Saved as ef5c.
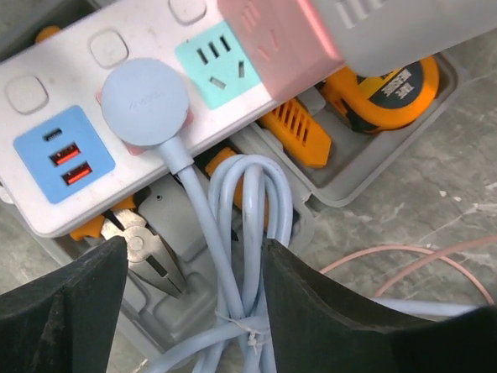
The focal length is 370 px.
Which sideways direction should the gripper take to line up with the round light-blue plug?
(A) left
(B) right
A
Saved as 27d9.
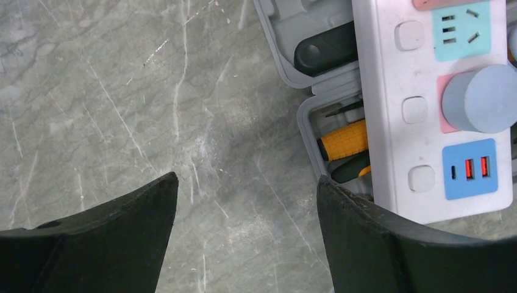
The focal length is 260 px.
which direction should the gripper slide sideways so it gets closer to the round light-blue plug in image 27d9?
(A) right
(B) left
A
